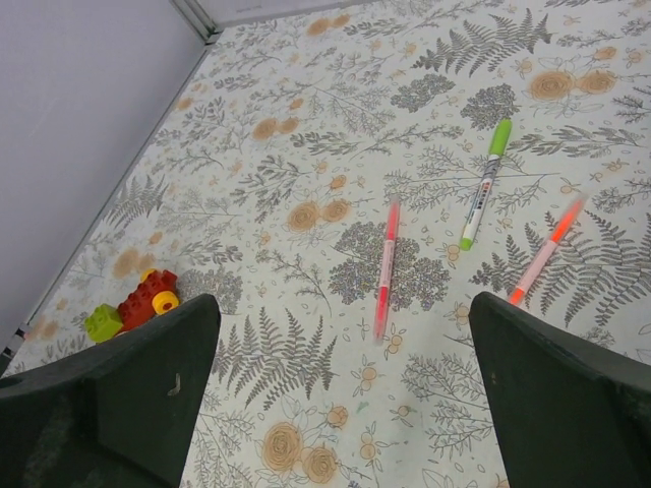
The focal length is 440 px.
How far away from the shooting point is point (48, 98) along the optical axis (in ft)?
2.334

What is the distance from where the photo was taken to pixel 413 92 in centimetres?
51.4

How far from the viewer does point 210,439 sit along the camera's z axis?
1.359ft

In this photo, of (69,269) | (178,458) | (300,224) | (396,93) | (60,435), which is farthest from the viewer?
(69,269)

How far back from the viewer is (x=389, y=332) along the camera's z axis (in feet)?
1.253

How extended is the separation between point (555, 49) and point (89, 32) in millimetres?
711

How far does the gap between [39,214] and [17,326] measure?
184 millimetres

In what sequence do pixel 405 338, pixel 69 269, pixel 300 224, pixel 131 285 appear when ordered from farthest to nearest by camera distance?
pixel 69 269
pixel 131 285
pixel 300 224
pixel 405 338

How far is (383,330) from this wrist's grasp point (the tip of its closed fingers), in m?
0.245

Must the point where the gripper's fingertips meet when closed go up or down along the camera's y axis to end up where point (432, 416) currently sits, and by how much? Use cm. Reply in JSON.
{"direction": "down", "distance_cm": 11.3}

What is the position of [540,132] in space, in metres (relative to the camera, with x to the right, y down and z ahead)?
(0.205, -0.106, 0.408)

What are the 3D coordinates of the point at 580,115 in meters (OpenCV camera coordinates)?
(0.237, -0.120, 0.397)

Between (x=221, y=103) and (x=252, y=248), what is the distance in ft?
1.011

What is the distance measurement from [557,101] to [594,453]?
1.392 feet

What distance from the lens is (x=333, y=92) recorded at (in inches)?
23.06

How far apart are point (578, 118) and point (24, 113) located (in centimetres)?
75.8

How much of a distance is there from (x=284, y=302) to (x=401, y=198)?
0.523 feet

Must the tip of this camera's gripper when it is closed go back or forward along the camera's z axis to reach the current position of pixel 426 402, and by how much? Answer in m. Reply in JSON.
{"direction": "forward", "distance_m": 0.190}

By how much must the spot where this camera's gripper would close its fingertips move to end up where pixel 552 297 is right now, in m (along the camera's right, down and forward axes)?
(0.171, 0.022, 0.183)

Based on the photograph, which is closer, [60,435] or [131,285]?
[60,435]

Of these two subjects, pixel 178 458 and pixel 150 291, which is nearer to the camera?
pixel 178 458

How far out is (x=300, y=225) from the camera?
49.4 centimetres

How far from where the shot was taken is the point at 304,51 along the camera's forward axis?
26.23 inches

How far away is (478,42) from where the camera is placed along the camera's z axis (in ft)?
1.656

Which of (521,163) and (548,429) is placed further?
(521,163)

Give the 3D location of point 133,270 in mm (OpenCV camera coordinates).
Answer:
(-254, 36, 594)

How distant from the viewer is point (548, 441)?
0.294 ft
